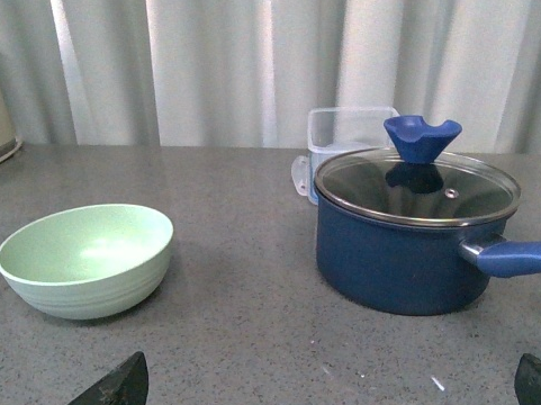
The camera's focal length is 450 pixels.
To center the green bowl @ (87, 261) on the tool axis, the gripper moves 197 mm left and 139 mm down.
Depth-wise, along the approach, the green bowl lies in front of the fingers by 289 mm.
